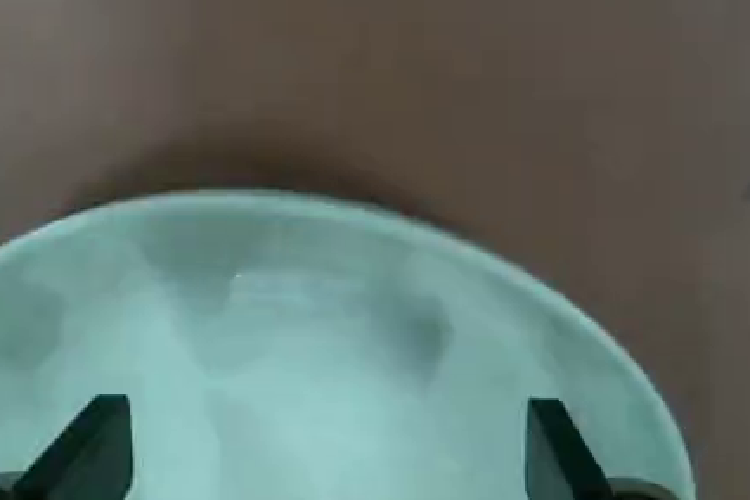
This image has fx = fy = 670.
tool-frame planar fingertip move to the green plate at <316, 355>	0.5 cm to the left and 0.6 cm up.
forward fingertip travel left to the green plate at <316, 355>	1.7 cm.
